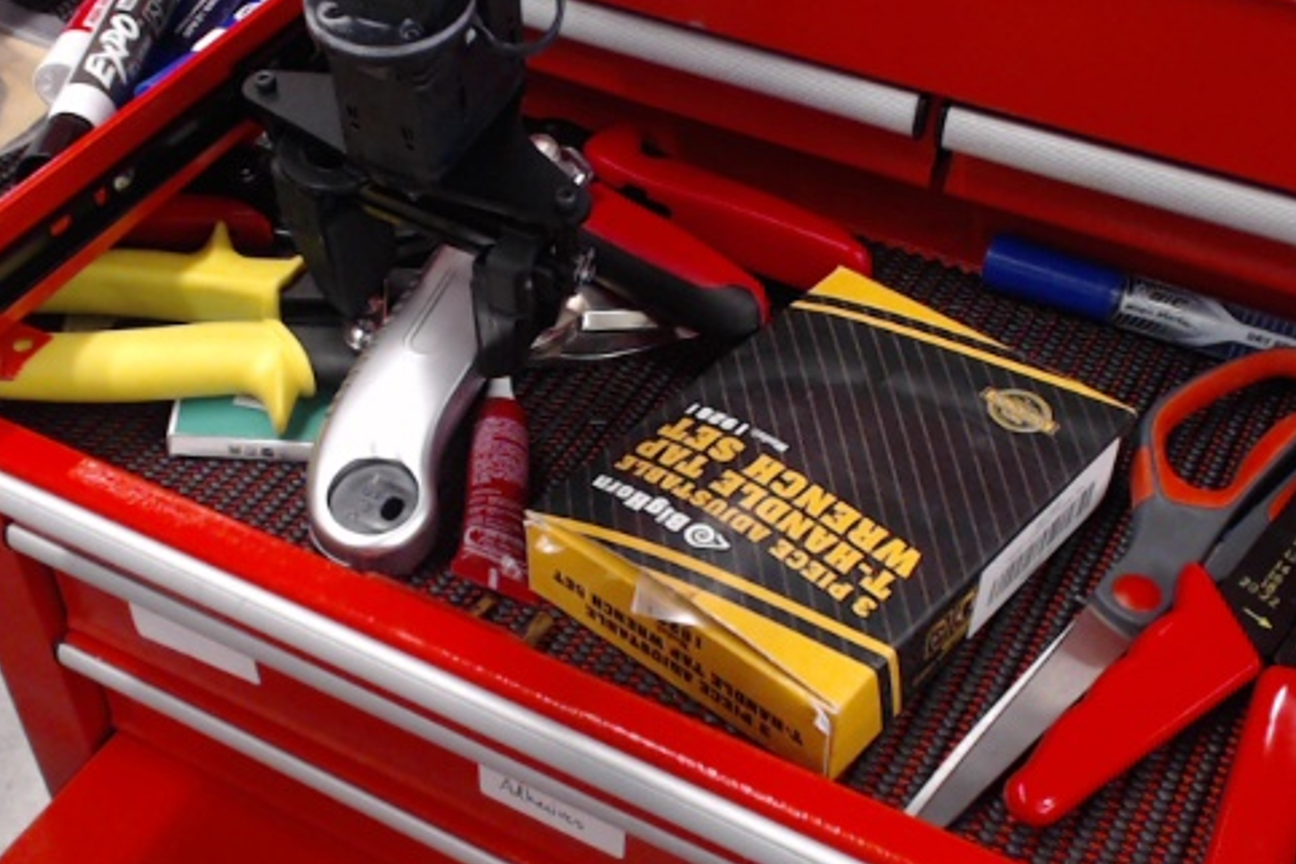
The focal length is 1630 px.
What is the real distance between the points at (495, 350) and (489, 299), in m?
0.02
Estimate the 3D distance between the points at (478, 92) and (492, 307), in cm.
5.5
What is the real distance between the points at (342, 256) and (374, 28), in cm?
10.0
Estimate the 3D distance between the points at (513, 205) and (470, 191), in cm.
1.2
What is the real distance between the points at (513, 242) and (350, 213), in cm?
6.5
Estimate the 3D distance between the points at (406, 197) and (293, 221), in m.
0.04
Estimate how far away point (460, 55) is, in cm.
38.9
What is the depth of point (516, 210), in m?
0.40
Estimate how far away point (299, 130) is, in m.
0.43
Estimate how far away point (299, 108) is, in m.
0.42
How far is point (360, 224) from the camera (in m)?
0.46
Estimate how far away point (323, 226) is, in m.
0.44
